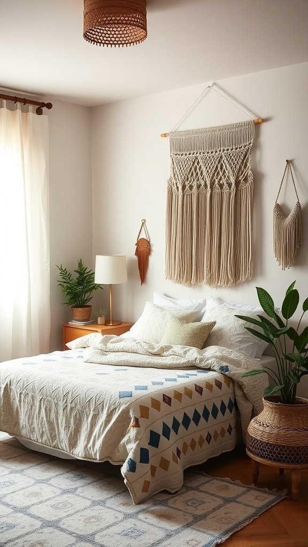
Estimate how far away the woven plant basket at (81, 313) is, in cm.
527.3
